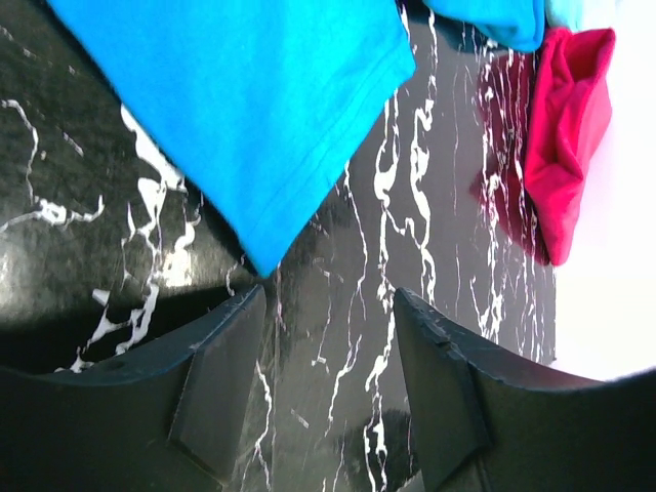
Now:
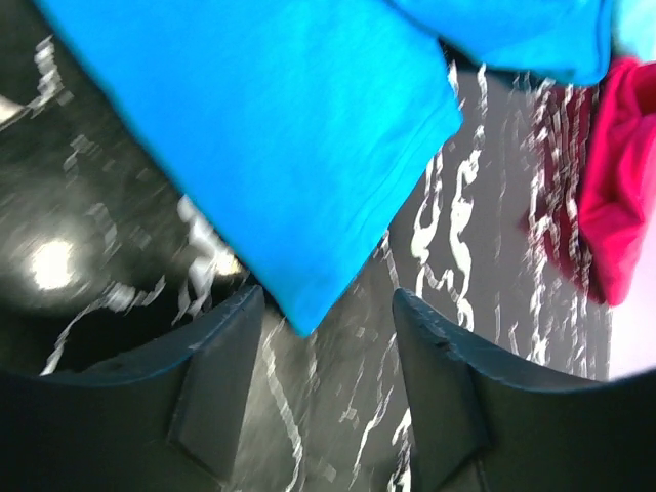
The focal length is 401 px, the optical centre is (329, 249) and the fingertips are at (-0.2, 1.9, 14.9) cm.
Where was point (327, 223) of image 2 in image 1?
[283, 153]
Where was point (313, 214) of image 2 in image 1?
[267, 143]
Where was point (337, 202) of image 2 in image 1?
[293, 132]
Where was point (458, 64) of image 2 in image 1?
[408, 10]
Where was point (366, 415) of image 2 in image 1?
[336, 364]
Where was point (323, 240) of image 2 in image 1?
[279, 170]
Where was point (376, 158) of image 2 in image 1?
[332, 91]
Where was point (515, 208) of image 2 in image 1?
[468, 162]
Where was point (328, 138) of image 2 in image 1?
[282, 64]
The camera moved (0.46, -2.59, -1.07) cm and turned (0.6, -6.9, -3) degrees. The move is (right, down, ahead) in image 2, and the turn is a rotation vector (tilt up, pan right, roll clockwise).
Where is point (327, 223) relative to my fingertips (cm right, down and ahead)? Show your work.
Same point in image 1: (283, 153)
Lens distortion: small
With the camera's turn undone = (283, 153) rotated by (-0.6, 6.9, 3) degrees = (336, 157)
Disparity in y = 157 - 223 = -66 px
Pixels from centre = 157 - 249 = -92 px
Depth = (focal length * move down - pixels from centre * move ahead) / disparity = (401 * (-2.59) - (-92) * (-1.07)) / (-66) = (-1038.59 - 98.44) / (-66) = -1137.03 / (-66) = 17.2 cm
Right of the camera = (x - centre x) * depth / focal length = (327 - 329) * 17.2 / 401 = -0.1 cm
Down from the camera = (y - centre y) * depth / focal length = (223 - 249) * 17.2 / 401 = -1.1 cm
Offset = (right, down, depth) - fingertips = (-0.1, -1.1, 17.2) - (-0.2, 1.9, 14.9) = (0.1, -3.0, 2.3) cm
Between the fingers? no
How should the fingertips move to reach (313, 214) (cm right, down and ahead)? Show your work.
Same point in image 1: (267, 143)
Lens distortion: small
With the camera's turn undone = (267, 143) rotated by (-0.6, 6.9, 3) degrees = (321, 147)
Disparity in y = 147 - 214 = -67 px
Pixels from centre = 147 - 249 = -102 px
Depth = (focal length * move down - pixels from centre * move ahead) / disparity = (401 * (-2.59) - (-102) * (-1.07)) / (-67) = (-1038.59 - 109.14) / (-67) = -1147.73 / (-67) = 17.1 cm
Right of the camera = (x - centre x) * depth / focal length = (313 - 329) * 17.1 / 401 = -0.7 cm
Down from the camera = (y - centre y) * depth / focal length = (214 - 249) * 17.1 / 401 = -1.5 cm
Offset = (right, down, depth) - fingertips = (-0.7, -1.5, 17.1) - (-0.2, 1.9, 14.9) = (-0.5, -3.4, 2.2) cm
Between the fingers? no
